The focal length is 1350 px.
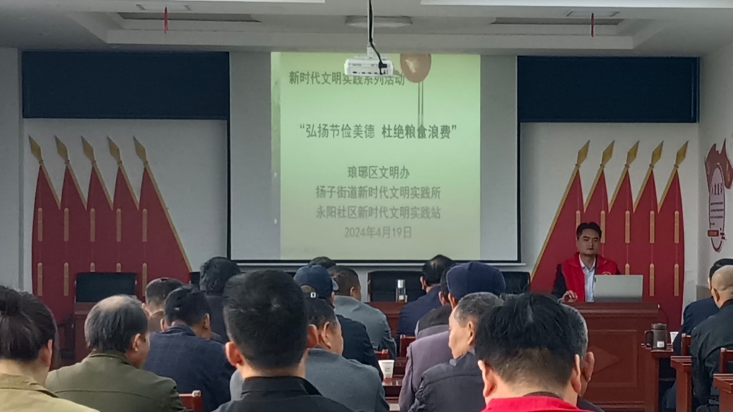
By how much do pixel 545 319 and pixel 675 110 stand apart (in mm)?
10423

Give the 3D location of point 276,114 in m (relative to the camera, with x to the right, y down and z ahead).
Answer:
(-0.77, -0.78, 11.56)

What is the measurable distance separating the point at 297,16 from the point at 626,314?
11.1 feet

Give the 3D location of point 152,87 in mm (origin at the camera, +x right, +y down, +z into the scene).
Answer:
(-1870, -1029, 11791)

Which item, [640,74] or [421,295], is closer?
[421,295]

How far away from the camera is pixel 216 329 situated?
7.17m

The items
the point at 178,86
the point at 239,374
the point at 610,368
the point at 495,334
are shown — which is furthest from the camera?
the point at 178,86

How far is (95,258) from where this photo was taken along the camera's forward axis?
38.9ft

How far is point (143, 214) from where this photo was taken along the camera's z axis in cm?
1187

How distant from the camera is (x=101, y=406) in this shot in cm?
364

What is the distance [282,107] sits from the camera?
37.9 ft

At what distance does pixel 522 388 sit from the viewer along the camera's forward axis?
209 centimetres

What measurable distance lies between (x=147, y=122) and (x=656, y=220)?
463cm

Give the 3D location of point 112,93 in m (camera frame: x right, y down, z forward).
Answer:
(-2.22, -0.98, 11.79)

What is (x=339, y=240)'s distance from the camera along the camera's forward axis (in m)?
11.6

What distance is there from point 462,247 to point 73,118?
3.59m

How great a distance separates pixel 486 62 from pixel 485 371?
9792 millimetres

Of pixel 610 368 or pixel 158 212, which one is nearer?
pixel 610 368

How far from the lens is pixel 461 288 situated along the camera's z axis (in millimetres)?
5446

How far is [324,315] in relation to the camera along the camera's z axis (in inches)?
169

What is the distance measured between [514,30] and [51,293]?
4.62 meters

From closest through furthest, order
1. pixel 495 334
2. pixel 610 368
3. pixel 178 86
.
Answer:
pixel 495 334 → pixel 610 368 → pixel 178 86
